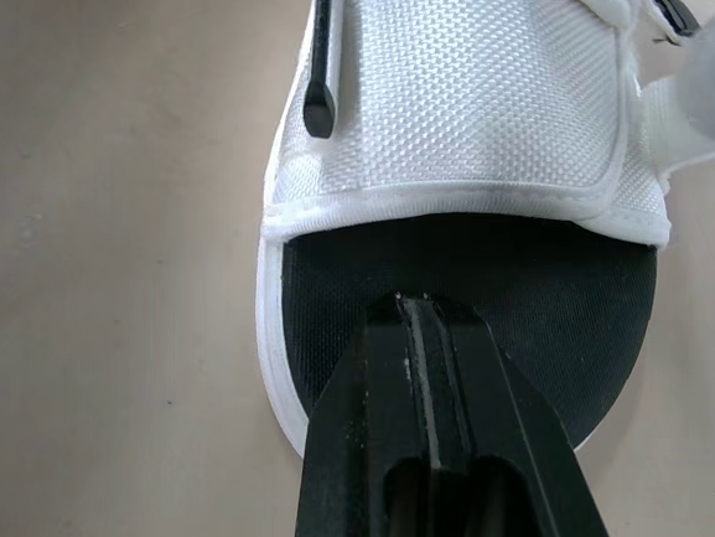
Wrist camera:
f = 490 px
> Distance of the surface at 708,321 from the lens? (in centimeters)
Roughly 13.6 centimeters.
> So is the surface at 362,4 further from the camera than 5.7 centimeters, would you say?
Yes.
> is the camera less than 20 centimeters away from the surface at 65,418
Yes.
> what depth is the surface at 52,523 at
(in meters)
Roughly 0.082 meters.
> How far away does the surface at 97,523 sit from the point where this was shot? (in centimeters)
Roughly 8.4 centimeters.
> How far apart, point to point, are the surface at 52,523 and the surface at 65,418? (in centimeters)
Roughly 1.7 centimeters.
